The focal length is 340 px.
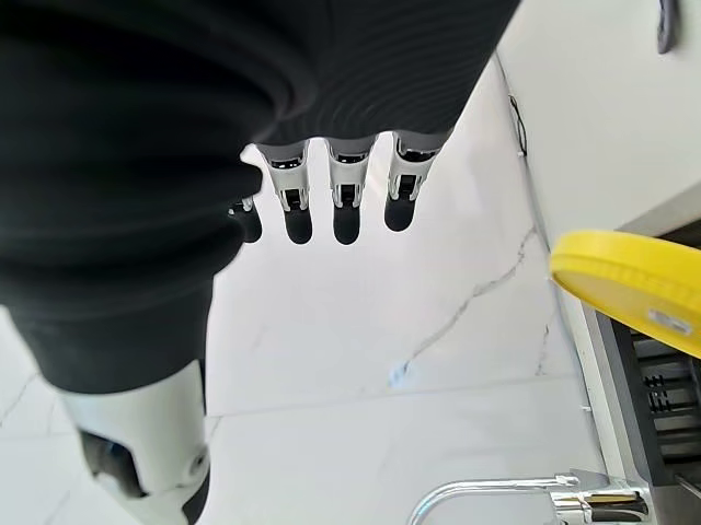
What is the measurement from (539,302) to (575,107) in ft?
0.976

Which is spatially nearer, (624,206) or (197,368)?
(197,368)

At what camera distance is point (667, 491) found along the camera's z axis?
36.5cm

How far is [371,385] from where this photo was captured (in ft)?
2.055

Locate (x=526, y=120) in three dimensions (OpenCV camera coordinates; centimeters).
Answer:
(29.8, -24.4, 53.2)

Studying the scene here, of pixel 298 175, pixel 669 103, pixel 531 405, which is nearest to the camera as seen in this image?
pixel 298 175

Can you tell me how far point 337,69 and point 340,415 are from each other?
0.640 m

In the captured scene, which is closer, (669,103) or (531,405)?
(669,103)

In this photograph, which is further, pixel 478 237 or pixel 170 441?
pixel 478 237

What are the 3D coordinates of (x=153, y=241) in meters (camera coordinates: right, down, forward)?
(-0.029, -0.006, 0.057)

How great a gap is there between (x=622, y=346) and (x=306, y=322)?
0.470m

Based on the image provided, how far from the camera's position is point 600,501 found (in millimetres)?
403

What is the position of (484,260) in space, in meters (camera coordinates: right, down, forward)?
(0.256, -0.031, 0.582)

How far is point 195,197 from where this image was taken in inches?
2.28

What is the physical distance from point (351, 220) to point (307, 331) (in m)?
0.503

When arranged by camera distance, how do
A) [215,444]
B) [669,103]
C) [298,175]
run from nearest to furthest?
[298,175], [669,103], [215,444]

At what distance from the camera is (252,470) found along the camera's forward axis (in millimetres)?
679

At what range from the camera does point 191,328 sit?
7.0 cm

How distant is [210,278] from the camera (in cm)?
7.0

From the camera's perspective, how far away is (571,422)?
0.530 meters

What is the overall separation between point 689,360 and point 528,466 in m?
0.288

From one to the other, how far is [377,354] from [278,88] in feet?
1.957

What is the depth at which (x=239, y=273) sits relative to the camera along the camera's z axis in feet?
2.346
